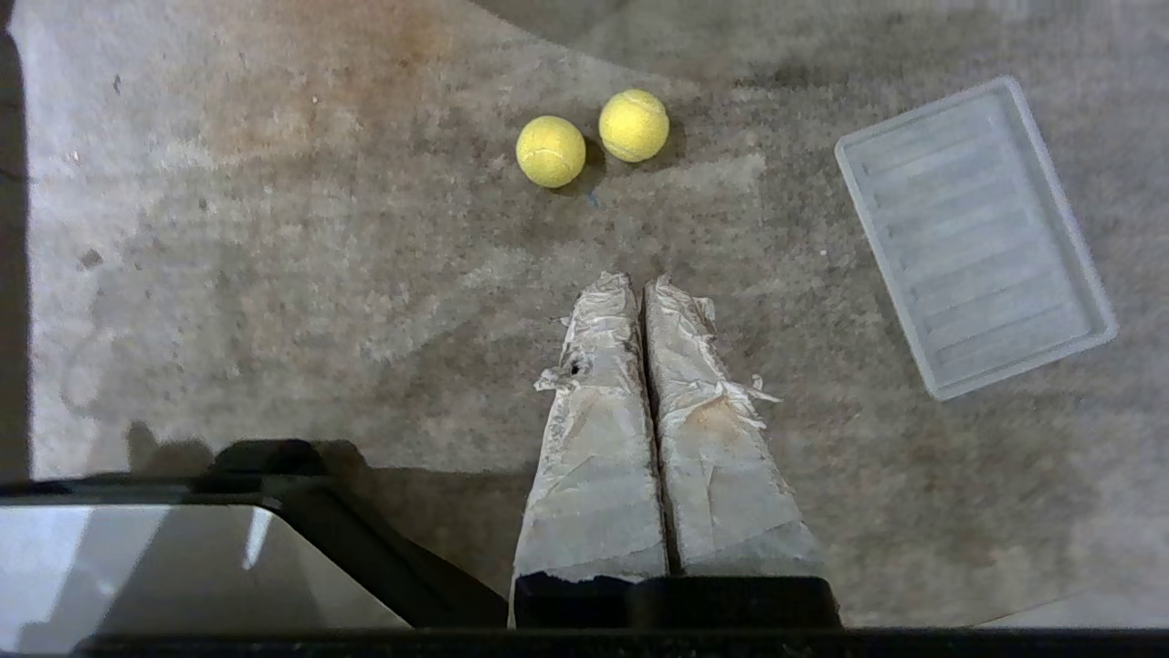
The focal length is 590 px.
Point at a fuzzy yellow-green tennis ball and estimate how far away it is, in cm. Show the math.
Location: (635, 122)
Opposite edges: (622, 92), (646, 159)
Apparent size = sqrt((646 - 622)**2 + (159 - 92)**2) = 71 px
True size ~ 6.4 cm
Distance = focal length * true size / apparent size = 590 * 6.4 / 71 = 53.2 cm
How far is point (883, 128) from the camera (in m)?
0.571
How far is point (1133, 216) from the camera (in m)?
0.564
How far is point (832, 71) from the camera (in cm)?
58.8
